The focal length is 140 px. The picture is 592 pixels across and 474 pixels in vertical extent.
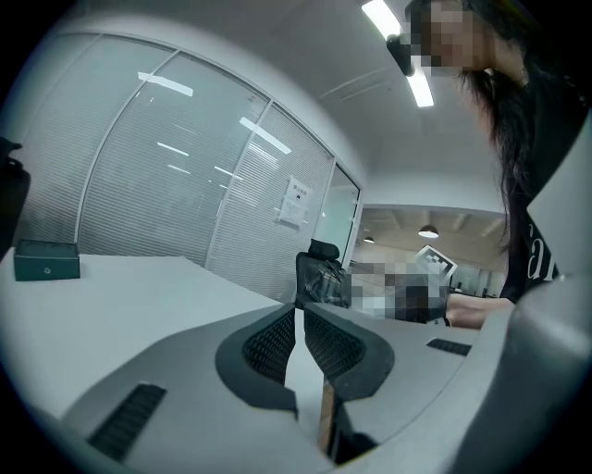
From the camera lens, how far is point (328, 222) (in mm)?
1876

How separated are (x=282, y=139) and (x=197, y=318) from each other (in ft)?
4.898

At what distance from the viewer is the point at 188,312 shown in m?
0.343

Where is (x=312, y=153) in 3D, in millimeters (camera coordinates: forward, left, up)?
(1464, -171, 954)

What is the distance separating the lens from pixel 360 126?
205.9cm

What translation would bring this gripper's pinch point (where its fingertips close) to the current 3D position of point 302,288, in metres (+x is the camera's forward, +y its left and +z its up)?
(0.993, -0.038, -0.377)

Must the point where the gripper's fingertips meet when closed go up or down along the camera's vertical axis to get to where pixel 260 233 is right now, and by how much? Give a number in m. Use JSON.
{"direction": "up", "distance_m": 0.074}

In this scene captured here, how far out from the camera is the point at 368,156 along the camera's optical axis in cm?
236.4

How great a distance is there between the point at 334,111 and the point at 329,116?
191 millimetres

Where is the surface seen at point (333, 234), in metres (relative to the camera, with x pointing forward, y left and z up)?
(2.007, -0.530, 0.020)

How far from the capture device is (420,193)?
1.694 meters

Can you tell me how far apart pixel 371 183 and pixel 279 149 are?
1966 mm

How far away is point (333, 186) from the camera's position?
1.825 meters

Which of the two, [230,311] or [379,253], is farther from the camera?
[379,253]

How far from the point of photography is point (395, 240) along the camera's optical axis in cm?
445.6

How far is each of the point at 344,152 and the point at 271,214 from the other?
1531 millimetres

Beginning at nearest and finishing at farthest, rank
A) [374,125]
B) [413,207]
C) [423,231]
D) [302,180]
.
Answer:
[302,180]
[413,207]
[374,125]
[423,231]

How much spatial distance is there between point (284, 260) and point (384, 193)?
2050 millimetres

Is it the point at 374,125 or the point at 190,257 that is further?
the point at 374,125

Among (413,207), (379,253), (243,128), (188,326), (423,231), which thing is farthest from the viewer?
(379,253)

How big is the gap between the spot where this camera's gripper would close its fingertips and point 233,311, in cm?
48.1

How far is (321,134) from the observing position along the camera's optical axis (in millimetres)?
1518

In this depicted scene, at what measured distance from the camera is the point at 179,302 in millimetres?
369

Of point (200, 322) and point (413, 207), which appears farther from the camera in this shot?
point (413, 207)

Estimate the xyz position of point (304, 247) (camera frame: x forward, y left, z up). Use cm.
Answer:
(161.6, -8.7, -13.6)

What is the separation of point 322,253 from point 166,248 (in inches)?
49.36

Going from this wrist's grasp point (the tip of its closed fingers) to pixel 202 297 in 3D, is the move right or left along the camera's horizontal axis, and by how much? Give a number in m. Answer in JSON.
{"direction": "left", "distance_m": 0.382}
